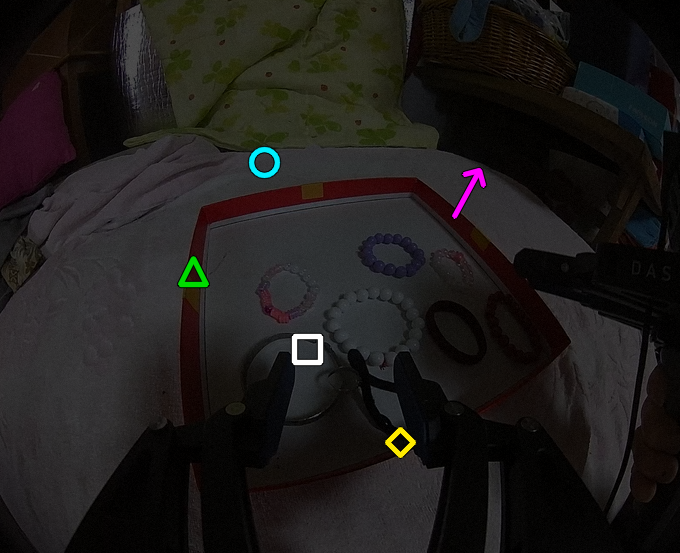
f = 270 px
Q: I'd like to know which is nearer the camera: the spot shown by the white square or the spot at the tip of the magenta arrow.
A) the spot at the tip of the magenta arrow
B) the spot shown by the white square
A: B) the spot shown by the white square
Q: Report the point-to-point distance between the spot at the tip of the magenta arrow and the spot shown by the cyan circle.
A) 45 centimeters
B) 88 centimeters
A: A) 45 centimeters
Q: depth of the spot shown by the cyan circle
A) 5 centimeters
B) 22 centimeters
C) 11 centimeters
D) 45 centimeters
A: D) 45 centimeters
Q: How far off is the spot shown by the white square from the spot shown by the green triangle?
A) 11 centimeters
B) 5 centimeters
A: A) 11 centimeters
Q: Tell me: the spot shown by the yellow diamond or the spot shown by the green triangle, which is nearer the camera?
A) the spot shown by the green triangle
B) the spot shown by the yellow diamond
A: B) the spot shown by the yellow diamond
